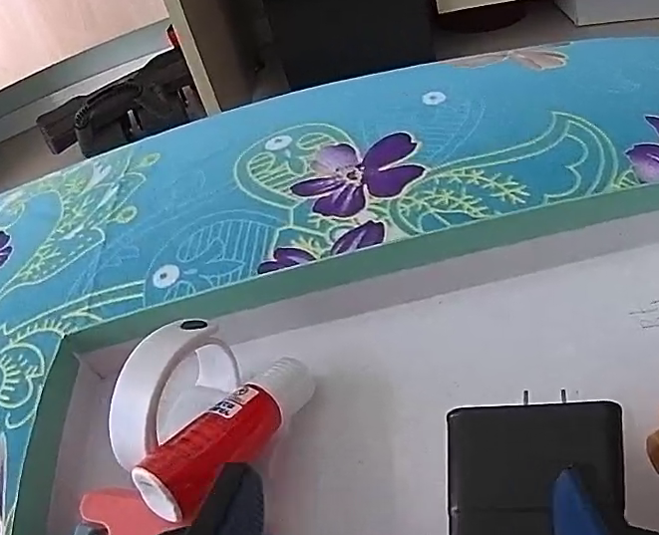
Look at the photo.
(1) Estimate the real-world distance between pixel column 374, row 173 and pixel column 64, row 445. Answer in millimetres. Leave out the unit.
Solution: 193
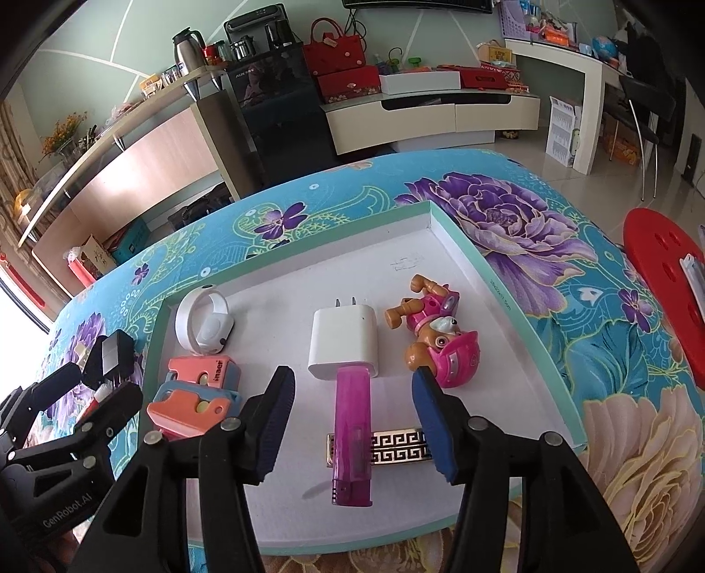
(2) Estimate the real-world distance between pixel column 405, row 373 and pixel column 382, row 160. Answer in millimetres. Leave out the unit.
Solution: 299
